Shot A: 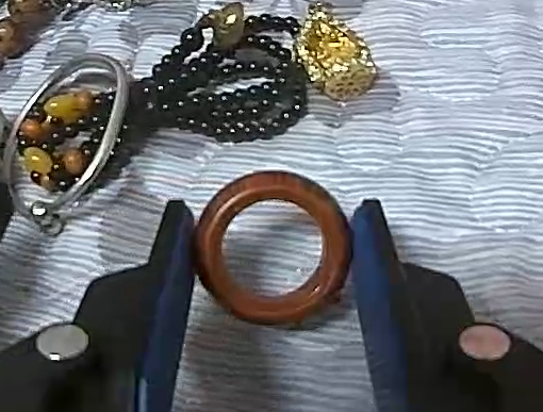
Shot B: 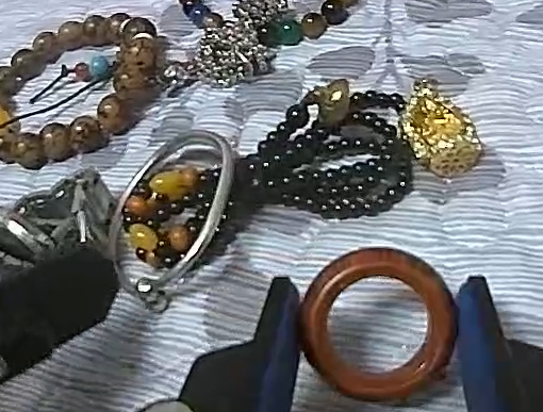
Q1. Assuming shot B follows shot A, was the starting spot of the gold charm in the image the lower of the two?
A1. No.

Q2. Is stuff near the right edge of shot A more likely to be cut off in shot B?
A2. Yes.

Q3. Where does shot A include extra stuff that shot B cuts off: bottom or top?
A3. Bottom.

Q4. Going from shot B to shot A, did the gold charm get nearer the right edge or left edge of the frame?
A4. Left edge.

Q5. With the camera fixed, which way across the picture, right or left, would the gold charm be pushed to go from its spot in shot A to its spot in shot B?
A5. Right.

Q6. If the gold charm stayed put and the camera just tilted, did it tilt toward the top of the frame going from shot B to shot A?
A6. No.

